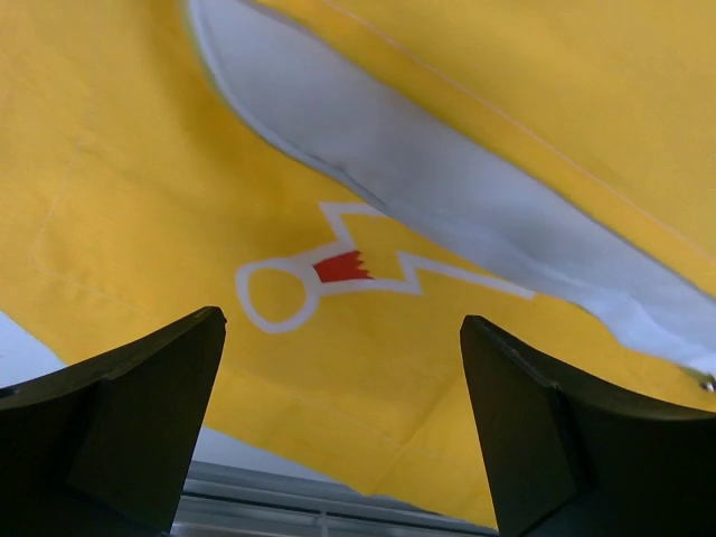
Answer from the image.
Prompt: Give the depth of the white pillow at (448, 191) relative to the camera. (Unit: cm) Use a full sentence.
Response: The z-distance from the camera to the white pillow at (448, 191) is 20.5 cm.

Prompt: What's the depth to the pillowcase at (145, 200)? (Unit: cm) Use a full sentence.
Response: The range from the camera to the pillowcase at (145, 200) is 19.3 cm.

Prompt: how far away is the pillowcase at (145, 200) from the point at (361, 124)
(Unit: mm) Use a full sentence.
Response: The straight-line distance between the point at (361, 124) and the pillowcase at (145, 200) is 101 mm.

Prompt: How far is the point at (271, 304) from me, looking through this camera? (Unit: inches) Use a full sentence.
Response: The estimated depth of the point at (271, 304) from the camera is 8.6 in.

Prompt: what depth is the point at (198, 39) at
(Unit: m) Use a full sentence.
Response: The range from the camera to the point at (198, 39) is 0.173 m.

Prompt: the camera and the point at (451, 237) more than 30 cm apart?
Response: No

